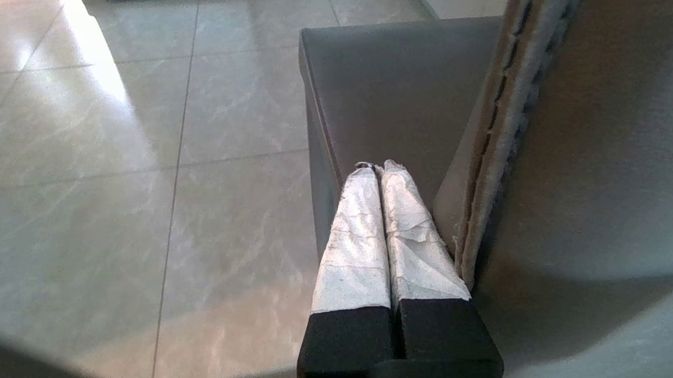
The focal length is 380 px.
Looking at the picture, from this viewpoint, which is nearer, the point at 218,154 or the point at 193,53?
the point at 218,154

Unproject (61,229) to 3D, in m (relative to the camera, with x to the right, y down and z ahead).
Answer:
(-0.705, 0.105, 0.970)

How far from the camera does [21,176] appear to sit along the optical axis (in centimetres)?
109.3

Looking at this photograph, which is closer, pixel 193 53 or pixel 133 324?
pixel 133 324

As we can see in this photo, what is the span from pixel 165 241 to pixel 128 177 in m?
0.274

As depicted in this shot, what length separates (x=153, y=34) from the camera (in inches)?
64.08

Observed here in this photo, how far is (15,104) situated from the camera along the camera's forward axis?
1316 millimetres

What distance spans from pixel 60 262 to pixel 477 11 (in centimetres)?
132.7

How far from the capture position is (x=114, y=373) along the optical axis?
2.431ft

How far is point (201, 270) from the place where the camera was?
0.888m

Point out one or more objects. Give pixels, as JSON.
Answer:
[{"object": "seat", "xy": [391, 89]}]

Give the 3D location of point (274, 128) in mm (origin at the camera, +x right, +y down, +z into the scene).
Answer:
(-198, -196, 1219)

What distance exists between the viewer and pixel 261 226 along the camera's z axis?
0.966 metres

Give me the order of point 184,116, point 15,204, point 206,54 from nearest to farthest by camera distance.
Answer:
1. point 15,204
2. point 184,116
3. point 206,54

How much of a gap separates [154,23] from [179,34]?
0.176 metres

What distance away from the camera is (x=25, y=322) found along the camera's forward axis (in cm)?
81.3

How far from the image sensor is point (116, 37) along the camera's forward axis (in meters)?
1.616

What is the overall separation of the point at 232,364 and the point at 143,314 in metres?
0.237
